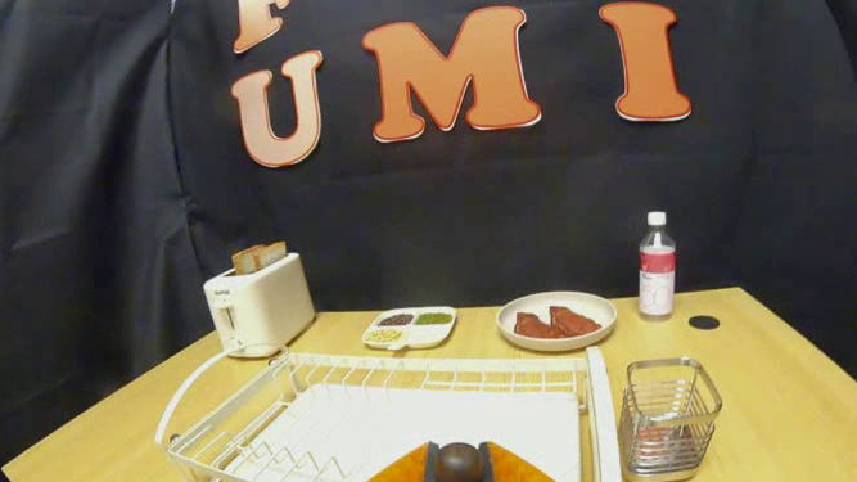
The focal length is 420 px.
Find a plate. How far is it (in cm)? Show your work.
Pixel: (594, 306)
Edges: (497, 321), (614, 321)
Span in pixels = 614 − 497 = 117 px
Physical span ≈ 18.7 cm
Distance from the camera = focal length × physical span ÷ span in pixels = 420 × 18.7 ÷ 117 = 67.1 cm
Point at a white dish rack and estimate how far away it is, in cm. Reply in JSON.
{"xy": [315, 426], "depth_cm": 42.8}
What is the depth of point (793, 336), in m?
0.45
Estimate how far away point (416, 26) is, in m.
0.71
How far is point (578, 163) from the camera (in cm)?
73.6
